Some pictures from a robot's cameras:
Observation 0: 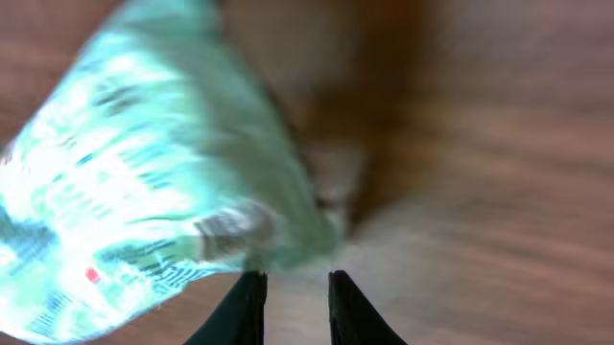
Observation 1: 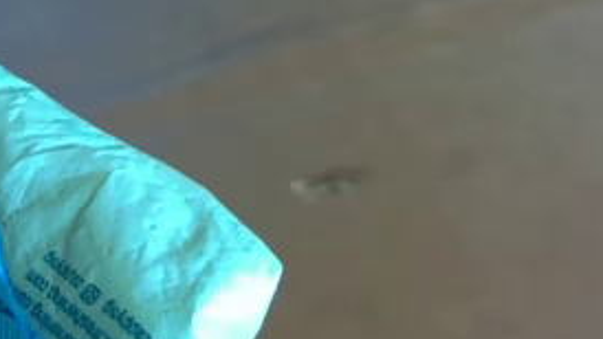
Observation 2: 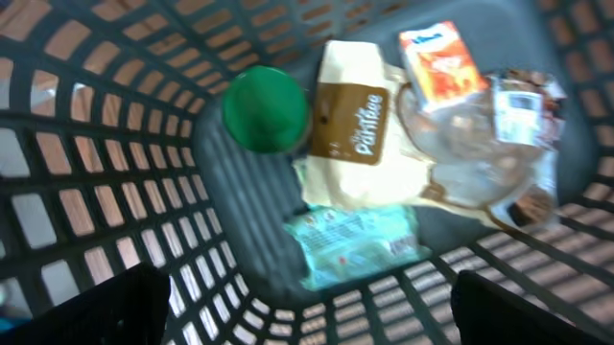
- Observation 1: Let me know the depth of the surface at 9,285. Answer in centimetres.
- Approx. 7.4 centimetres
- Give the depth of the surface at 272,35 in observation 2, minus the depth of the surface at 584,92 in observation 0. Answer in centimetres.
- 18.4 centimetres
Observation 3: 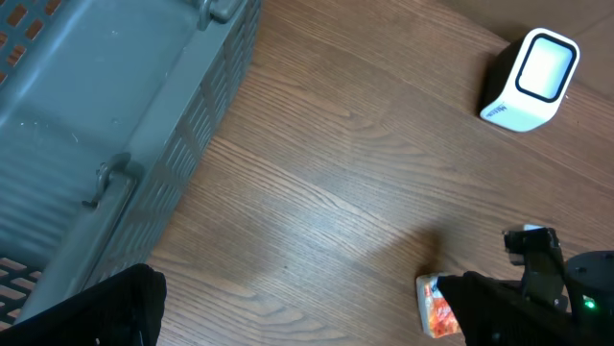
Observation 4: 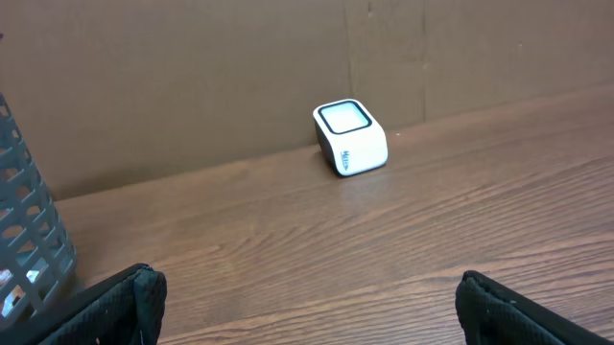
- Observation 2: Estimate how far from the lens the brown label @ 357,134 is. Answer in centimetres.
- Approx. 27.3 centimetres
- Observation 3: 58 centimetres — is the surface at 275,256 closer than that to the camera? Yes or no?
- Yes
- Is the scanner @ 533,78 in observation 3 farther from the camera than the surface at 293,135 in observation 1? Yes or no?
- Yes
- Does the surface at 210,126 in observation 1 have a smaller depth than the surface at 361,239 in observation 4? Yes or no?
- Yes
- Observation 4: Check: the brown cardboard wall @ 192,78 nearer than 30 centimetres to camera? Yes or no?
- No
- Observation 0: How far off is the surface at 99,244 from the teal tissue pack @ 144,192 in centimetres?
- Approx. 2.2 centimetres
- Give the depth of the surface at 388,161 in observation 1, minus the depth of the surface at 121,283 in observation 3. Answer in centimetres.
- 12.5 centimetres
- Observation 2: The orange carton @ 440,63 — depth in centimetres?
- Approx. 28.2 centimetres
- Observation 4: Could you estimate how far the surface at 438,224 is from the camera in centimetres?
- Approx. 36.7 centimetres
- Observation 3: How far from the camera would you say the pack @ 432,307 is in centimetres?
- Approx. 40.1 centimetres
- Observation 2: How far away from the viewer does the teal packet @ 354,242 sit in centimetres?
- Approx. 29.3 centimetres
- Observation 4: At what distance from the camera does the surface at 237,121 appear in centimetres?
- Approx. 61.3 centimetres
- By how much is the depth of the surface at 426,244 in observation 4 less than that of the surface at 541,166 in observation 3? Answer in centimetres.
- 16.0 centimetres
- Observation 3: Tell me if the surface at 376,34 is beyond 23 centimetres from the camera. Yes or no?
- Yes
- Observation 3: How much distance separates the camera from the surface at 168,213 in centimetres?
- Approx. 34.8 centimetres
